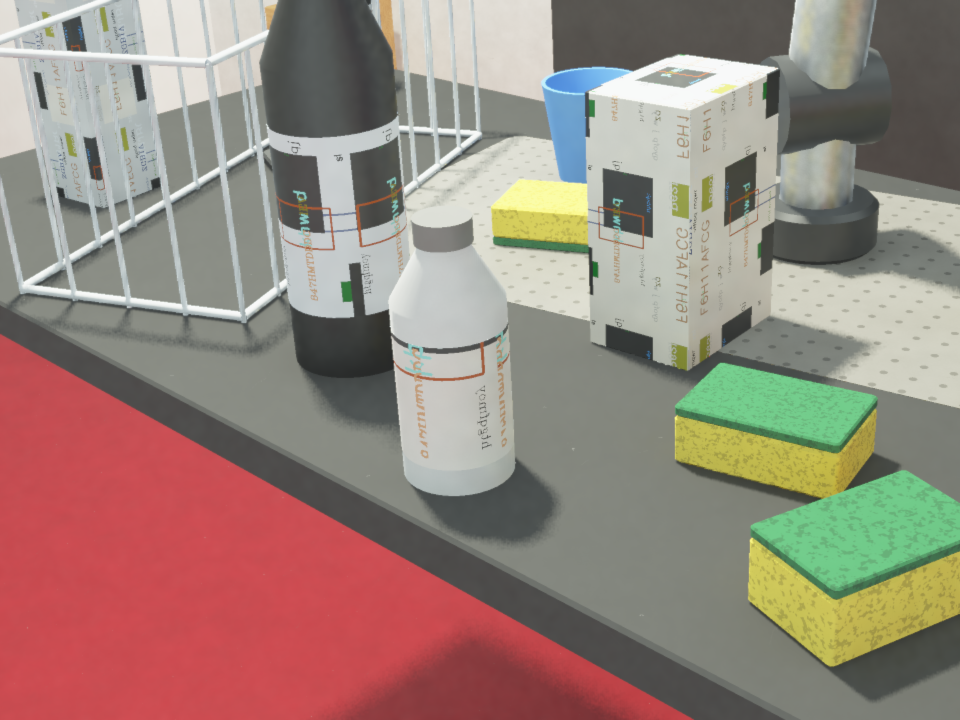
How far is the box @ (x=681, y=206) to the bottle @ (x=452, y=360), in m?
~0.184 m
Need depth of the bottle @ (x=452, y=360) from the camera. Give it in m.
It's roughly 0.689 m from the lens.
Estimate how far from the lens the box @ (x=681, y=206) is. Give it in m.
Roughly 0.791 m from the viewpoint.
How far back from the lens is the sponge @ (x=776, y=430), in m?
Approximately 0.698 m.
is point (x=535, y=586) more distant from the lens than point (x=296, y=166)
no
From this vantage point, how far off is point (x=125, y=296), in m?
It's about 0.963 m away.
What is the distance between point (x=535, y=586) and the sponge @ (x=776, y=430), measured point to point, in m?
Roughly 0.147 m in a straight line.
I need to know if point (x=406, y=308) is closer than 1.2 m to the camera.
yes
